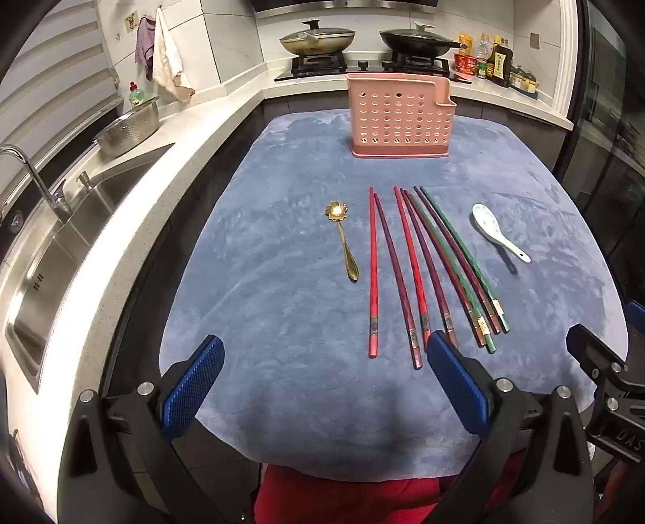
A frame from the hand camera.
Of the surface at <311, 146> and the surface at <404, 238>, the one in front from the camera's view is the surface at <404, 238>.
From the lens, the surface at <134, 258> is about 26 centimeters away.
The camera is separated from the surface at <409, 427> by 17 centimeters.
